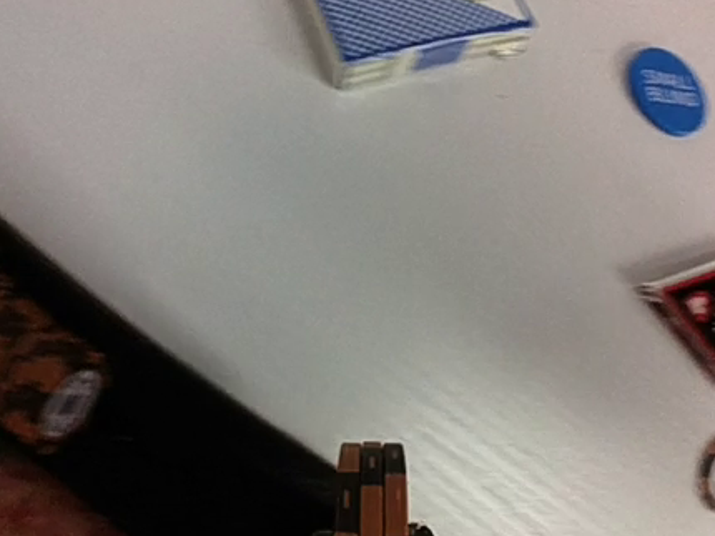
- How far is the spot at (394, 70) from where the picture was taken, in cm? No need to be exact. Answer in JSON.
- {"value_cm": 23}
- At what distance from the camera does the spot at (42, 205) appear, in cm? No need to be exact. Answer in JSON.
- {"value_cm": 20}
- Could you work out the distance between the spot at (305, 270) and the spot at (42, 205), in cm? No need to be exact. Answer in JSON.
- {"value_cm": 11}
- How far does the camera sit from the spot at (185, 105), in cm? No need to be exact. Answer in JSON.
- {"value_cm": 22}
